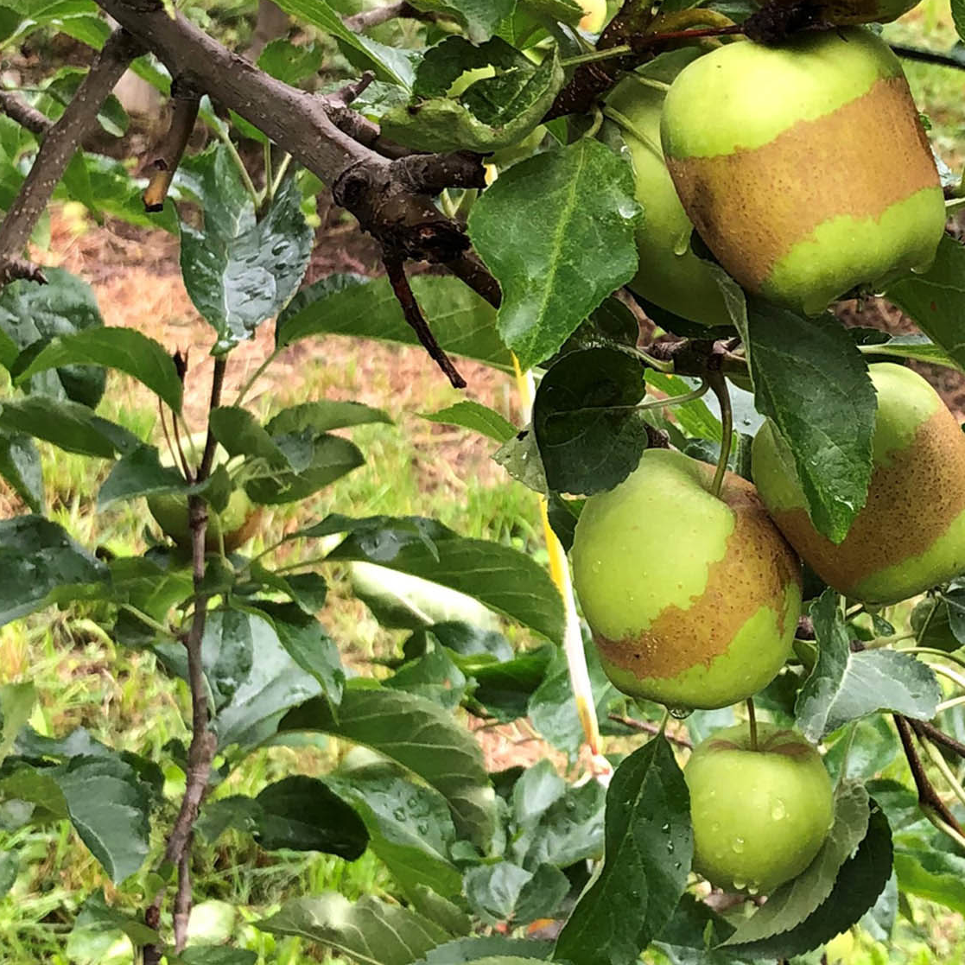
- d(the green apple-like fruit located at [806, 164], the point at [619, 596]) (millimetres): 146
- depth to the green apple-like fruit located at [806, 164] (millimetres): 441
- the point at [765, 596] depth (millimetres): 540
